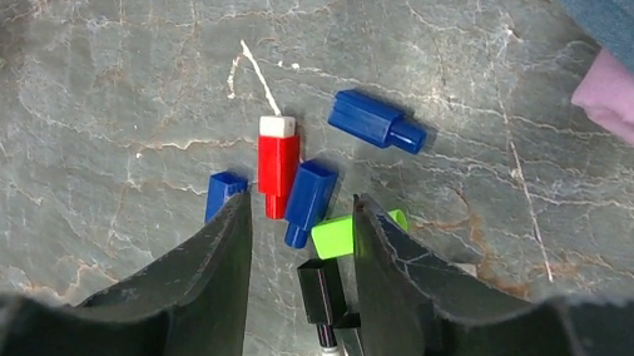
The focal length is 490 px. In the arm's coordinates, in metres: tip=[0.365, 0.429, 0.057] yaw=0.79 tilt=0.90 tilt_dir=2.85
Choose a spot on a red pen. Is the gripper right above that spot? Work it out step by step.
Red pen: pixel (278, 141)
Spot straight below the gripper: (357, 187)
Gap right in the picture ≈ -0.027 m
Gap up in the picture ≈ 0.017 m
Picture right, in the arm's axes = (cos(yaw), sin(yaw)) = (cos(0.79), sin(0.79)) = (0.704, 0.710)
Picture up, in the arm's axes = (-sin(yaw), cos(yaw)) = (-0.710, 0.704)
Move = gap right × picture right + gap up × picture up = -0.027 × (0.704, 0.710) + 0.017 × (-0.710, 0.704) = (-0.031, -0.007) m
New position = tip + move = (0.365, 0.429) + (-0.031, -0.007) = (0.334, 0.422) m
Length of the move = √((-0.031)² + (-0.007)²) = 0.032 m
Lined up (within 0.02 m)? 0.032 ≥ 0.02, so no
